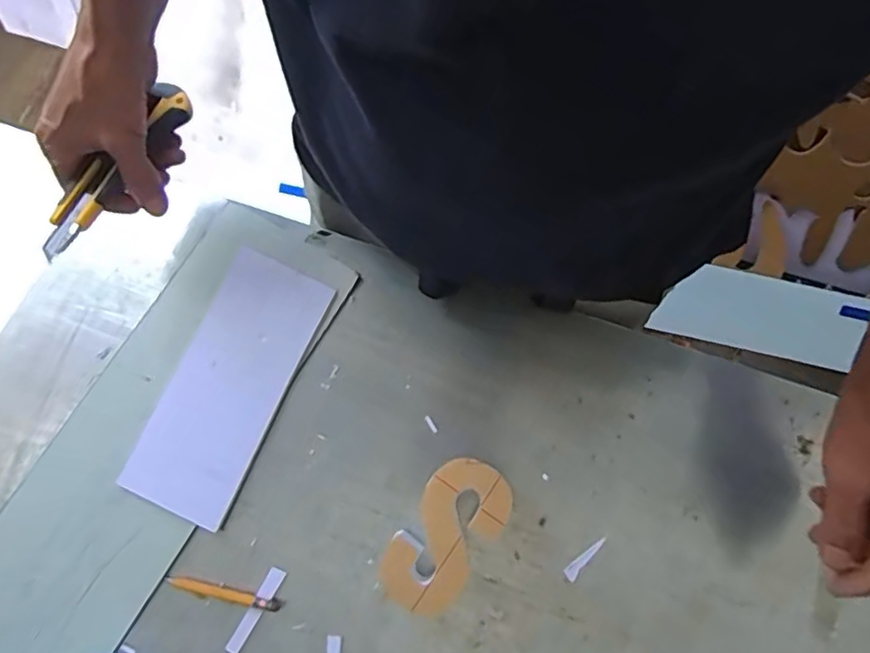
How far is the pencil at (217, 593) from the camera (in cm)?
47.1
